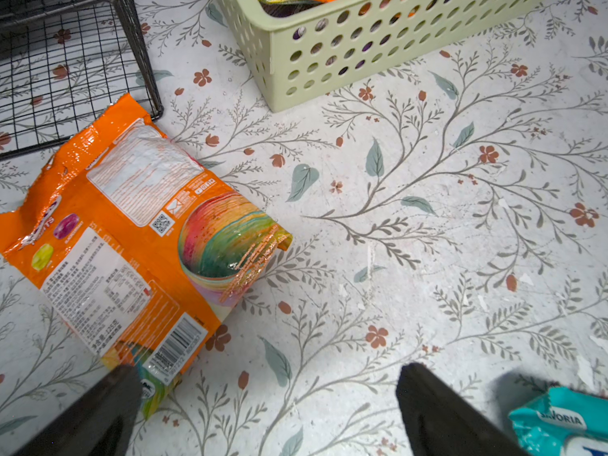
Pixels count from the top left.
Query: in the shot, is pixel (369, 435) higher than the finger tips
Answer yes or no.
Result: No.
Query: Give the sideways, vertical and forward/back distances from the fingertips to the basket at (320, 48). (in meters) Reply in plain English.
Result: The move is 0.037 meters to the right, 0.102 meters up and 0.147 meters forward.
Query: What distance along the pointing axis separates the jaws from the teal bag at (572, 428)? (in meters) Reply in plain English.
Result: The teal bag at (572, 428): 0.024 meters.
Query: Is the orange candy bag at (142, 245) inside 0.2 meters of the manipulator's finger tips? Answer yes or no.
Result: yes
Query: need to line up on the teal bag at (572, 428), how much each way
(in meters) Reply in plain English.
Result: Shift 0.172 meters to the right and 0.077 meters down.
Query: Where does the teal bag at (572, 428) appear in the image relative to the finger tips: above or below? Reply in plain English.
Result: The teal bag at (572, 428) appears below the finger tips in the image.
